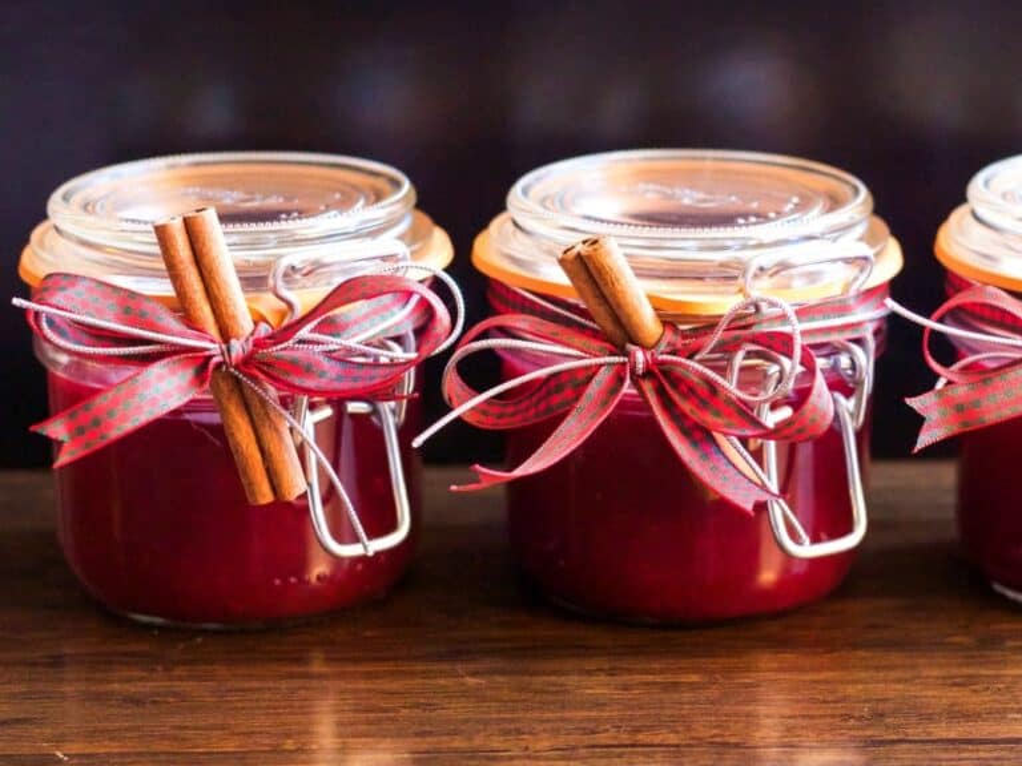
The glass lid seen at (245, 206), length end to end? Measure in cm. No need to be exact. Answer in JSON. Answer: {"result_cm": 10}
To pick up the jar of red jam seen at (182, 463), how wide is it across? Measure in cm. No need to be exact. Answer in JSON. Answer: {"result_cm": 9}
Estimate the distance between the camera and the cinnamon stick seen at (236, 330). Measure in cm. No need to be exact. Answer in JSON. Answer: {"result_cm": 60}
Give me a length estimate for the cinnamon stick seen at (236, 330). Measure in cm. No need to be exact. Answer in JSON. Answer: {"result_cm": 7}
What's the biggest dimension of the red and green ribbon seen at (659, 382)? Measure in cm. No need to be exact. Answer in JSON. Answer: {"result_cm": 9}
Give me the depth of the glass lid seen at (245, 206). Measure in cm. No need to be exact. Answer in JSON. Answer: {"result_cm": 65}
